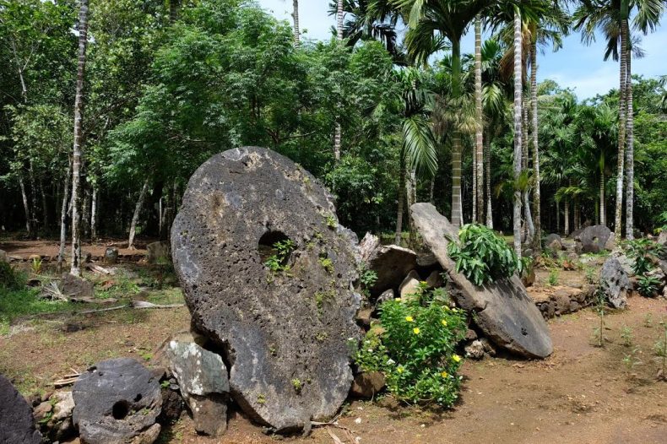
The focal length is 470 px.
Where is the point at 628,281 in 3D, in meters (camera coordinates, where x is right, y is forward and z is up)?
(6.01, 9.58, -1.21)

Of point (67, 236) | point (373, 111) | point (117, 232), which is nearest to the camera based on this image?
point (373, 111)

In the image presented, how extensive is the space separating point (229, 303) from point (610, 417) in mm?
3900

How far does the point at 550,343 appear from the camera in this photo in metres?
6.53

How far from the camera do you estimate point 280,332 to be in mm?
4637

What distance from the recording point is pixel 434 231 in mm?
6988

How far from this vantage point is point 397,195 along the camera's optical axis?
24.8m

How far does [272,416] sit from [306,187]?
2652 millimetres

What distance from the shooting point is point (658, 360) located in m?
6.09

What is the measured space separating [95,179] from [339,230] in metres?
9.98

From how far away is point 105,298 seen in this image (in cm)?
866

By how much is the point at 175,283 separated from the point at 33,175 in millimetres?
14095

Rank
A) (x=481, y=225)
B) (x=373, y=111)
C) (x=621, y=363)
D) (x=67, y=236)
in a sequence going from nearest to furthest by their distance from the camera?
1. (x=621, y=363)
2. (x=481, y=225)
3. (x=373, y=111)
4. (x=67, y=236)

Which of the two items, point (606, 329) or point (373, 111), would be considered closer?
point (606, 329)

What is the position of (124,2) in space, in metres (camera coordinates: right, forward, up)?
(-6.71, 15.09, 7.06)

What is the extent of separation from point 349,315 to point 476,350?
212 cm

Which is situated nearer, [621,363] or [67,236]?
[621,363]

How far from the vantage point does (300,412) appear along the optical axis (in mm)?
4309

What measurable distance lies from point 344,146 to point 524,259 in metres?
5.96

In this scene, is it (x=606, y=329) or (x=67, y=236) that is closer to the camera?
(x=606, y=329)

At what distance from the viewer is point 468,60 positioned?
19516 millimetres

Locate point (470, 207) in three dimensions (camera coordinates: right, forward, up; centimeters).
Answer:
(967, 3312, 104)

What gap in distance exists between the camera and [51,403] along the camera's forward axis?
3896 mm
